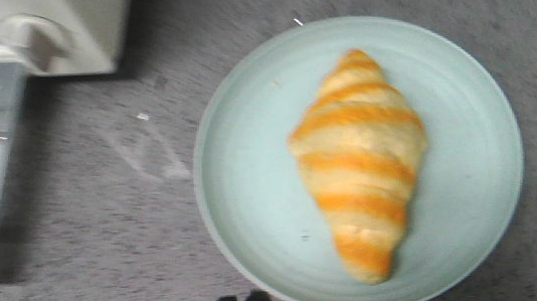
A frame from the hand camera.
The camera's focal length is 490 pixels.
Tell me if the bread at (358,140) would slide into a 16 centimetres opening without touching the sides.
Yes.
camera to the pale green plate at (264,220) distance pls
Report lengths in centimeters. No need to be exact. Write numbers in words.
Thirty-three centimetres.
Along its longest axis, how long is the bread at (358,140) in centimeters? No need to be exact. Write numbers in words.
Twelve centimetres.
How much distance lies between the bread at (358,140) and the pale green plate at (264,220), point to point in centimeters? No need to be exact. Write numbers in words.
Nine centimetres.
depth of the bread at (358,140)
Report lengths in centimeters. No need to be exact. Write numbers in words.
Twenty-nine centimetres.
